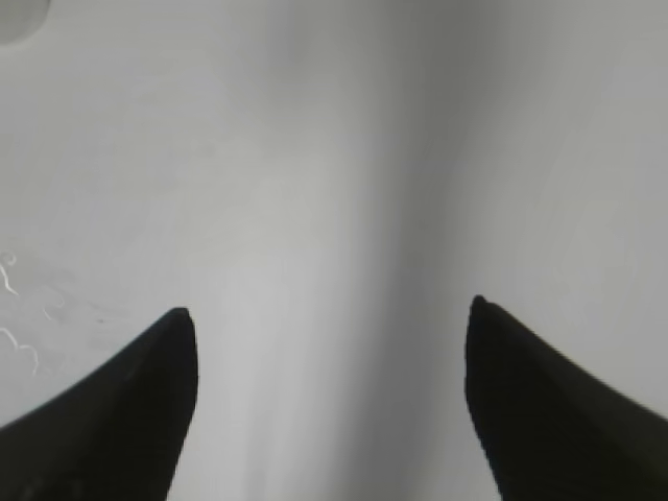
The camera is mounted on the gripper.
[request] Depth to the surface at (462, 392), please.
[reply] Its depth is about 32.1 centimetres.
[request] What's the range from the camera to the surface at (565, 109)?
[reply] Roughly 28.2 centimetres from the viewpoint.
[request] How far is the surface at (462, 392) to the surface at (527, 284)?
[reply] They're about 7.9 centimetres apart.
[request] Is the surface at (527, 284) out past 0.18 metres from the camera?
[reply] Yes.
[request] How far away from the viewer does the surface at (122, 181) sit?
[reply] I'd say 28.2 centimetres.
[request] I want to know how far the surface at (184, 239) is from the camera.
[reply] Around 29.1 centimetres.
